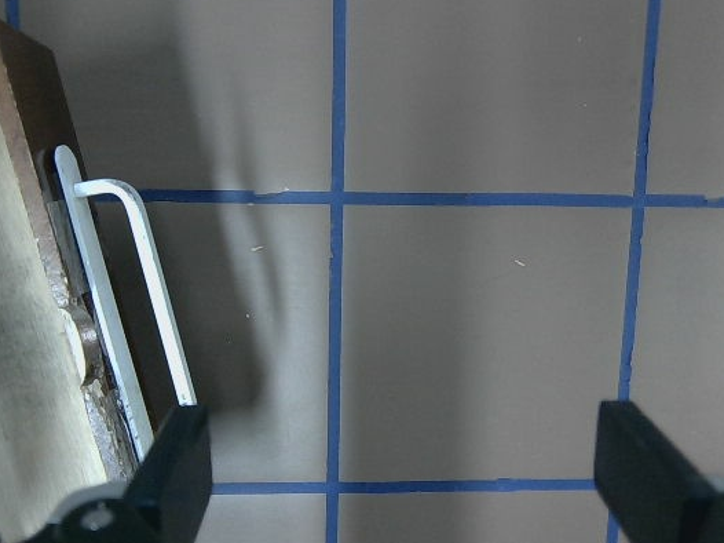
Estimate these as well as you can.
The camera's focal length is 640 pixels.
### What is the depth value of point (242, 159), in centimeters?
48.4 centimeters.

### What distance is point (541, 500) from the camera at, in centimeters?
54.1 centimeters.

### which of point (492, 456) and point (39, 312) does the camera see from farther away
Point (492, 456).

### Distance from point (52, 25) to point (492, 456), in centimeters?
47.2 centimeters.

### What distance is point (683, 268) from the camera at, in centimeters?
51.7 centimeters.

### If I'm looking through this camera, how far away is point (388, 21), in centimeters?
47.5 centimeters.

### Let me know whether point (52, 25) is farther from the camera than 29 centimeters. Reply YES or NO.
YES.

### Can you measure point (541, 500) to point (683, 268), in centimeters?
22.3 centimeters.

